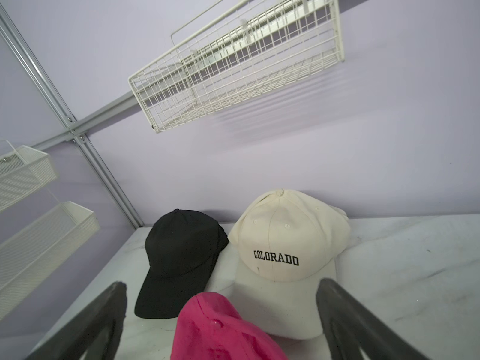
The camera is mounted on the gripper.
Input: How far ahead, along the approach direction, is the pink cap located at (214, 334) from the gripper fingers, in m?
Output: 0.089 m.
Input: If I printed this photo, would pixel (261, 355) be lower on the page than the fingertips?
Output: Yes.
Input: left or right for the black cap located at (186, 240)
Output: Hmm, left.
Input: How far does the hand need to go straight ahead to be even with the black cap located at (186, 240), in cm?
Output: 26.8 cm more.
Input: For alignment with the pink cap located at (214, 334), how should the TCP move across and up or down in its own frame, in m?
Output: The in-plane displacement from the gripper axis to the pink cap located at (214, 334) amounts to 0.009 m to the left and 0.207 m down.
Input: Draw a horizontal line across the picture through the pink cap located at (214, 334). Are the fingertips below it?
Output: No.
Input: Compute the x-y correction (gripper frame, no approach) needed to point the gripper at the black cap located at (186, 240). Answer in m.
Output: Shift 0.075 m to the left and 0.222 m down.
